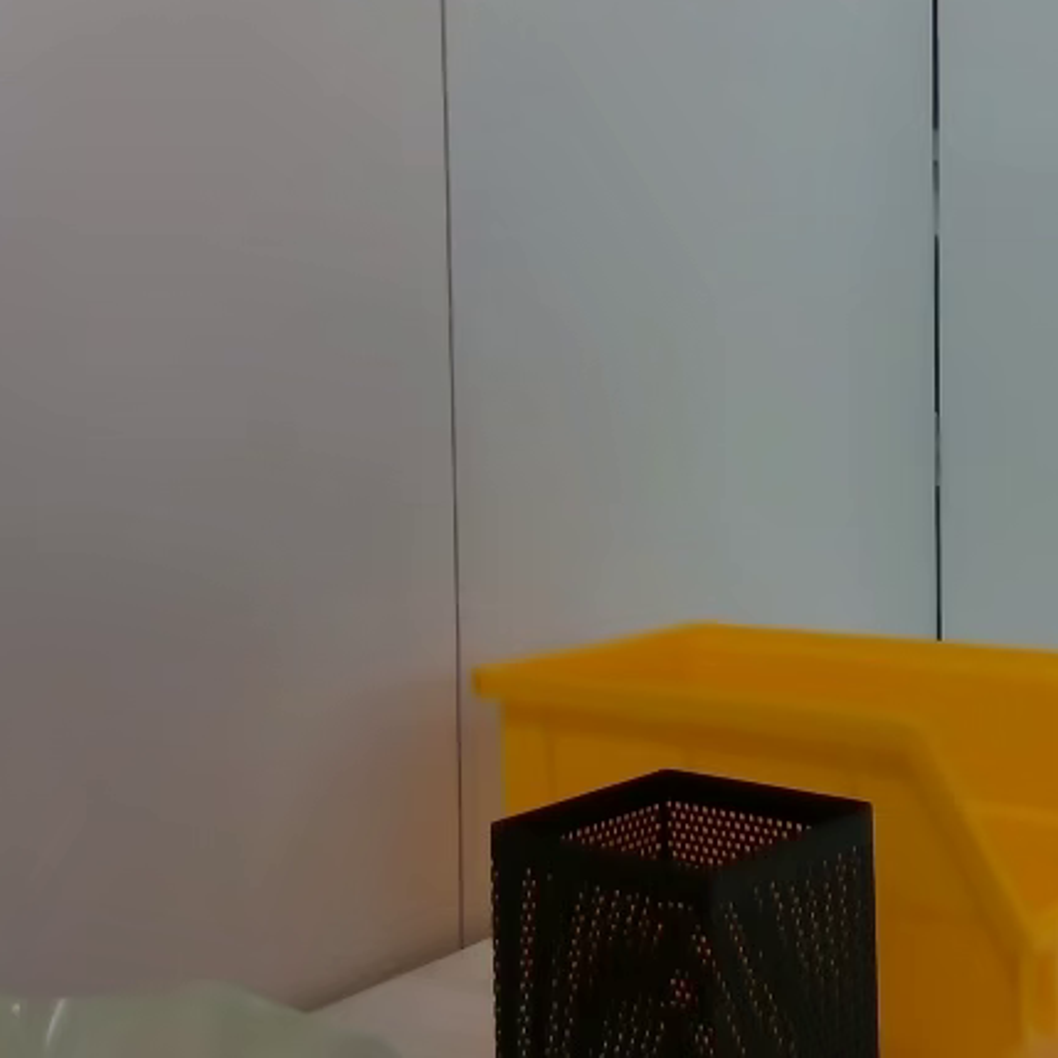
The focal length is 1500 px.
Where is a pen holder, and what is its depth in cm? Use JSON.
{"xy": [681, 923], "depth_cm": 33.9}
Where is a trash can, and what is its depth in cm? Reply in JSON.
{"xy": [916, 787], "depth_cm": 44.6}
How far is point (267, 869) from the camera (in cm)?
54.1
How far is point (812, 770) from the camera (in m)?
0.469
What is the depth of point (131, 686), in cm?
49.8
